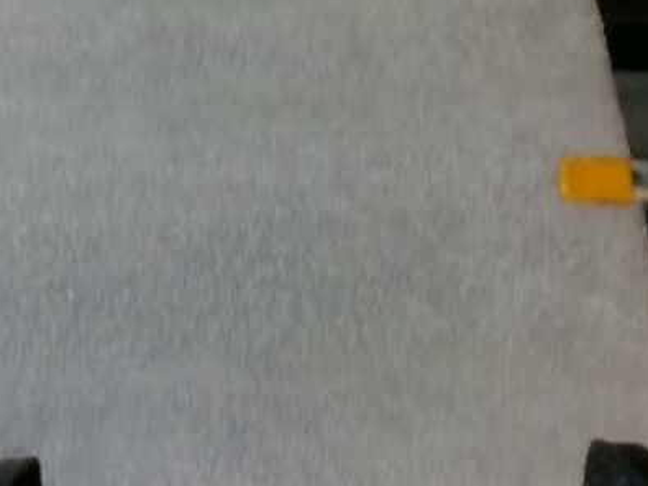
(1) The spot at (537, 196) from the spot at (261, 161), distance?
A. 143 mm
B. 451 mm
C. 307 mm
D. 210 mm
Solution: A.
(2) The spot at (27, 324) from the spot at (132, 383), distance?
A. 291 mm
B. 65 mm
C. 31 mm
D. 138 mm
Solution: B.
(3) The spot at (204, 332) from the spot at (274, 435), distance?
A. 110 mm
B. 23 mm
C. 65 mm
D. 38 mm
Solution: C.
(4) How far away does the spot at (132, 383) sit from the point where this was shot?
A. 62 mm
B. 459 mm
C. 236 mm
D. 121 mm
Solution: B.
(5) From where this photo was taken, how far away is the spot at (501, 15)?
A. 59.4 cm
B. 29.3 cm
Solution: A.
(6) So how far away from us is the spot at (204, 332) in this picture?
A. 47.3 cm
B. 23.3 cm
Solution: A.
